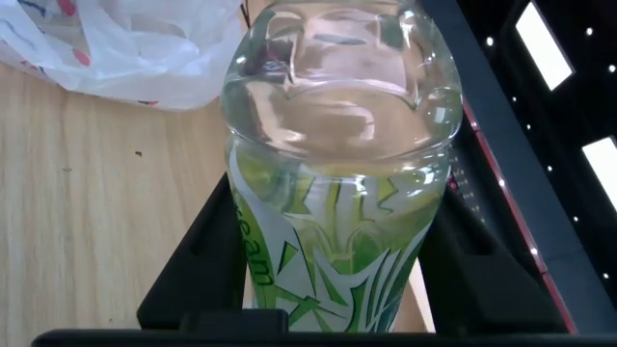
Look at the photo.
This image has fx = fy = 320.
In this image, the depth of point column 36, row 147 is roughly 6.7 in.
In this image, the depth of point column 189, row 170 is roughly 11.4 in.
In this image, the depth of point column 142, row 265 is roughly 8.0 in.
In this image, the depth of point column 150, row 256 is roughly 8.3 in.
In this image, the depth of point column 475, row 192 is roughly 71.6 in.
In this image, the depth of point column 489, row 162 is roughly 69.9 in.
